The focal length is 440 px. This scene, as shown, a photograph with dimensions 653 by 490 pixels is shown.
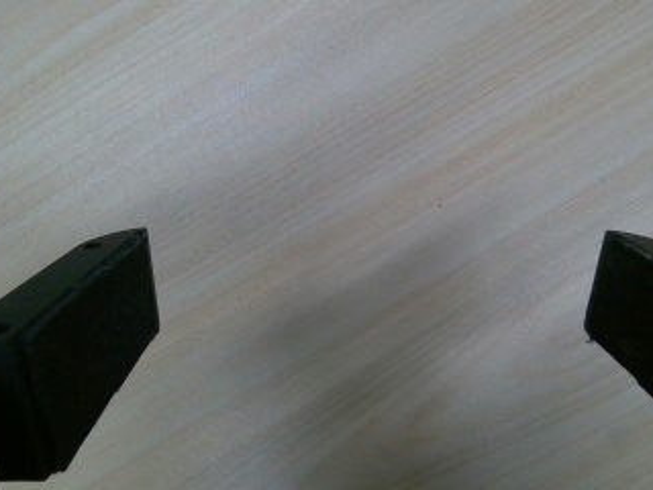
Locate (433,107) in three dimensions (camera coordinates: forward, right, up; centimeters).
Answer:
(13.3, 3.3, 4.2)

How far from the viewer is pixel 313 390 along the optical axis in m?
0.13

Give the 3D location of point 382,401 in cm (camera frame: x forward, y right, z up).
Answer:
(13.0, 1.7, -4.6)

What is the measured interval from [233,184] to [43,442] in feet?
0.28

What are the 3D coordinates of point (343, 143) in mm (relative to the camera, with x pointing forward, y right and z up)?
(133, 5, 31)

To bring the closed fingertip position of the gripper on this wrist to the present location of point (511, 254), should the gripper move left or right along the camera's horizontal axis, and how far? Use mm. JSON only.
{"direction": "right", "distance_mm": 41}

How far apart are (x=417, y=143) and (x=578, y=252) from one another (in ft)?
0.19

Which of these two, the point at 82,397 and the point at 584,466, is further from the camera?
the point at 584,466

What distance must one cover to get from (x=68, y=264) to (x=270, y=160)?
0.07 metres

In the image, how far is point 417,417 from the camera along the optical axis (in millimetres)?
129

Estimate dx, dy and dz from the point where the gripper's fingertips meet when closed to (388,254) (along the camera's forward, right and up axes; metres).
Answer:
(0.019, 0.005, 0.004)

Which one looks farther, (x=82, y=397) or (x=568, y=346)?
(x=568, y=346)

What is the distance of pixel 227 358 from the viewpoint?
13.2 centimetres

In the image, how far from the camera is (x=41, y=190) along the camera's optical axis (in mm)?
136

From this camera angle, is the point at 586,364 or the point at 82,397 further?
the point at 586,364

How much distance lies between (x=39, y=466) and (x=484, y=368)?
0.11 m

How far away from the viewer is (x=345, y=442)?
12.9cm

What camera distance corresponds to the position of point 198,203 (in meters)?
0.13

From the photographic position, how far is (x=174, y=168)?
0.443 feet

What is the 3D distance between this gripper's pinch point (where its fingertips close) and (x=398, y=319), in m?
0.03

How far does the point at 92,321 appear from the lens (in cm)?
7.1

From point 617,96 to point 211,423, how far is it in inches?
6.18

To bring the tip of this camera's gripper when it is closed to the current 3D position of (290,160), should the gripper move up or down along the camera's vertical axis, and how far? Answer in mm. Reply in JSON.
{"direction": "up", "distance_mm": 32}

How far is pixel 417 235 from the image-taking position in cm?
13.1

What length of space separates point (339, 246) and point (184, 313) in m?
0.05
